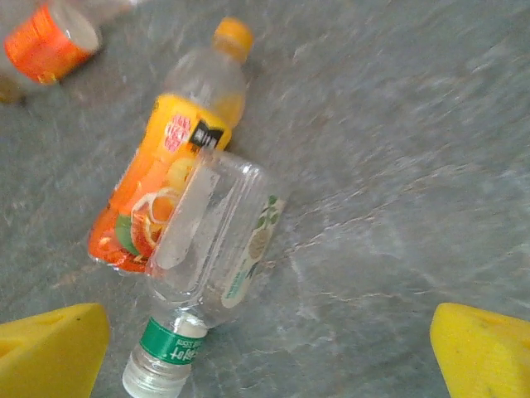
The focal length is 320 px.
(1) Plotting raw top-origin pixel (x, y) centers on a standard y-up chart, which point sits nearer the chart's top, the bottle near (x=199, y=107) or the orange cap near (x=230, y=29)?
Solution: the bottle
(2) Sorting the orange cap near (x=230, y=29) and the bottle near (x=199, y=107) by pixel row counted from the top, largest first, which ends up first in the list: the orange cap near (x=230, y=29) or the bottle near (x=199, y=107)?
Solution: the bottle
